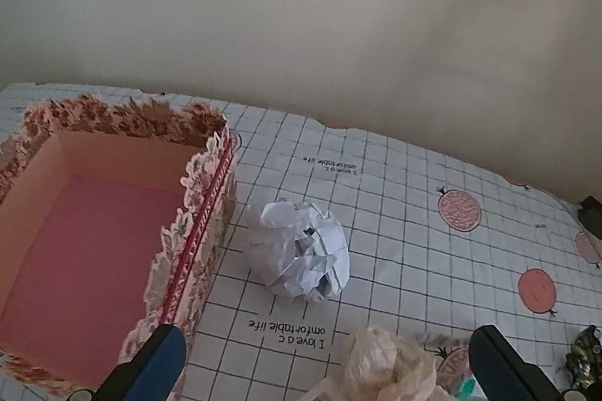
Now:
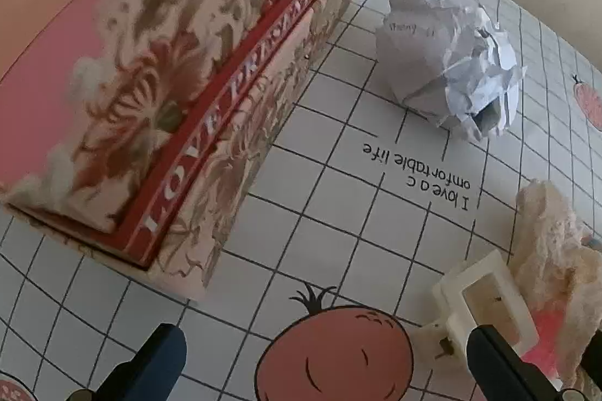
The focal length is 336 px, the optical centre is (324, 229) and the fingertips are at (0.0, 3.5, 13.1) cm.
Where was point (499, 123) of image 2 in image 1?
[332, 289]
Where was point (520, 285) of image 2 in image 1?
[347, 396]
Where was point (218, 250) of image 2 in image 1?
[178, 396]
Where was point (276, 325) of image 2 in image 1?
out of view
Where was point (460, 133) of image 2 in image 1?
[311, 299]
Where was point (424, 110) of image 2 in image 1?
[280, 293]
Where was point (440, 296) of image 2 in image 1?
out of view
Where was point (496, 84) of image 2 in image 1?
[317, 272]
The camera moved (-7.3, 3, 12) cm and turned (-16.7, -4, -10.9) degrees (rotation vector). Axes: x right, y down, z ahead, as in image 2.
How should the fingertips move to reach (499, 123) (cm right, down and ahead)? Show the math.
In image 1: (332, 289)
Lens distortion: too large to triangulate
Depth by eye ≈ 16.4 cm
Right of the camera ≈ 9.8 cm
Down from the camera ≈ -6.0 cm
Offset = (right, down, depth) − fingertips = (9.8, -6.0, 16.4) − (0.0, 3.5, 13.1) = (9.8, -9.5, 3.3) cm
Would the fingertips close on that exact spot? no
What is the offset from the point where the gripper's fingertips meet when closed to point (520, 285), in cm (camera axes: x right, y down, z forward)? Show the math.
In image 1: (347, 396)
Lens distortion: too large to triangulate
Depth by eye ≈ 13.1 cm
Right of the camera ≈ 8.8 cm
Down from the camera ≈ 2.5 cm
Offset = (right, down, depth) − fingertips = (8.8, 2.5, 13.1) − (0.0, 3.5, 13.1) = (8.8, -1.0, 0.0) cm
Would the fingertips close on that exact spot? no
